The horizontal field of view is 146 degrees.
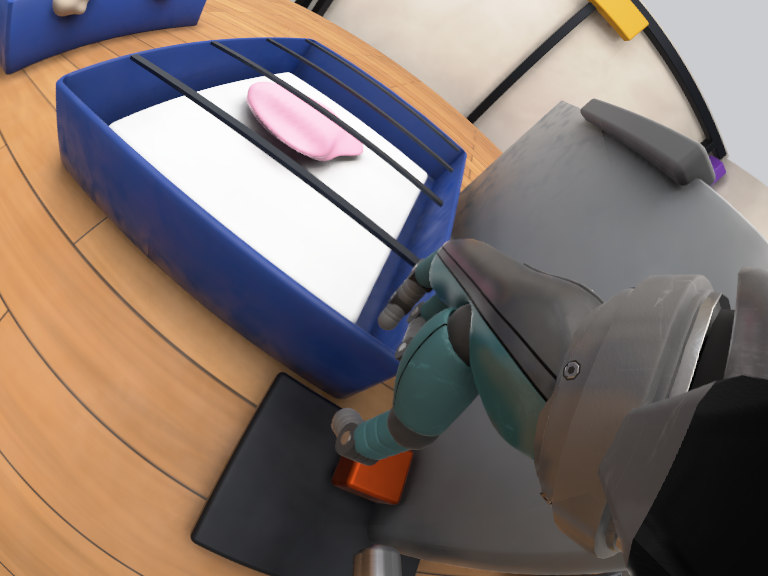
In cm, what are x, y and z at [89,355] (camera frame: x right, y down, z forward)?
(-25.6, 5.9, 16.9)

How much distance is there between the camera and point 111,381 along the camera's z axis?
0.571 ft

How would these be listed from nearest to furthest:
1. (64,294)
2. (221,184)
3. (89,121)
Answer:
1. (89,121)
2. (64,294)
3. (221,184)

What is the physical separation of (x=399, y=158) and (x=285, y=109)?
0.272m

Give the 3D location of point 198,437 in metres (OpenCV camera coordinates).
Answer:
(-0.158, 0.127, 0.202)

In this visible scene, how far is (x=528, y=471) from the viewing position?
14.7 cm

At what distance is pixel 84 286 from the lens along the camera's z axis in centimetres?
18.7

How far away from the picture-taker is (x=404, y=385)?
0.321 ft

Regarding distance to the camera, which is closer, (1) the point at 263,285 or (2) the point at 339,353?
(1) the point at 263,285

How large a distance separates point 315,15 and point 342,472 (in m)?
2.164

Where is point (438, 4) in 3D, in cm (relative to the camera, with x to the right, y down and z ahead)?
(34.8, -181.2, 130.5)

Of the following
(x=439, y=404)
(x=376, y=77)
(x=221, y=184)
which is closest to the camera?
(x=439, y=404)

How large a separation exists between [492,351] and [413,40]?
2.210 m

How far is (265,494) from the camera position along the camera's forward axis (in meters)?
0.192

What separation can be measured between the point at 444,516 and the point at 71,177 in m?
0.517

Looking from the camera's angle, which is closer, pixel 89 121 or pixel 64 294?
pixel 89 121

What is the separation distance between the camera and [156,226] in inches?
7.94

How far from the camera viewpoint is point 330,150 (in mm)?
388

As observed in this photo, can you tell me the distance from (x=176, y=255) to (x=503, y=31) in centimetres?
214.6

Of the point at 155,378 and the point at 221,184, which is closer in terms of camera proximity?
the point at 155,378

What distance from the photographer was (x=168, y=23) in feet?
1.400

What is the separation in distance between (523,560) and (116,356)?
0.334 m

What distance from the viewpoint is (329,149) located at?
383 millimetres
